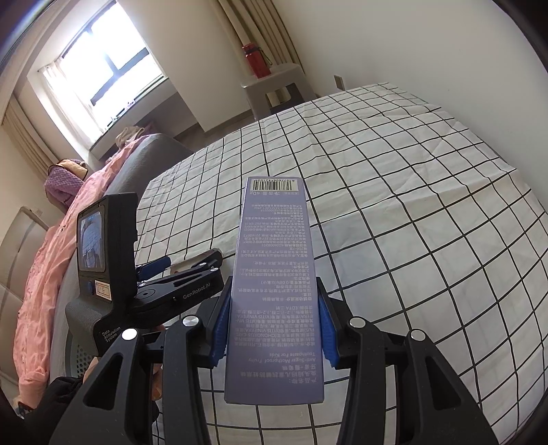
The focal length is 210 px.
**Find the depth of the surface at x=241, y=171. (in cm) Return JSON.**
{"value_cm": 34.8}

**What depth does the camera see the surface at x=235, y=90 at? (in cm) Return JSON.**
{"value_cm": 153.9}

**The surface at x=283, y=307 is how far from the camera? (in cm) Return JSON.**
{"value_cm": 9.4}

